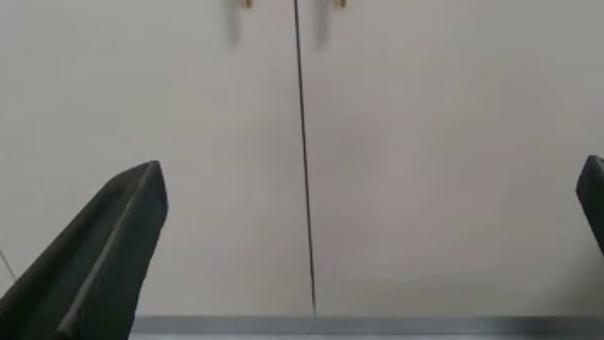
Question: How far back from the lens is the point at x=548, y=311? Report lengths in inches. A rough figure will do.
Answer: 31 in.

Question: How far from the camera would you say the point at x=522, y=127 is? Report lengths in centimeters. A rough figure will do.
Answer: 60 cm.

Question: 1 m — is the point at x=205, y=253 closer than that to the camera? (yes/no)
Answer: Yes.

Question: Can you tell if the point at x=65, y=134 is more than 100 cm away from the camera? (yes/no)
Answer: No.

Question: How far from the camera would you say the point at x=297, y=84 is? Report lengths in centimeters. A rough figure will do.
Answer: 58 cm.

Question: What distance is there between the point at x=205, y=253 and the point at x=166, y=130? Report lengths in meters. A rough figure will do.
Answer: 0.20 m.

